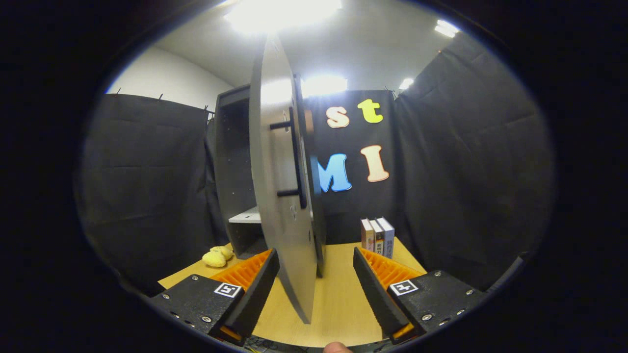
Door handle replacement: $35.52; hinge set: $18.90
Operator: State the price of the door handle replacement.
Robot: The door handle replacement costs $35.52.
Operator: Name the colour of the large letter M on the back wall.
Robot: blue
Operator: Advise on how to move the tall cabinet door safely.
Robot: Pull or push it gently by its dark handle, keeping the gripper clear of the door's edge.
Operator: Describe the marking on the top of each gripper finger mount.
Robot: black-and-white square marker
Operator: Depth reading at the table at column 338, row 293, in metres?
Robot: 0.432
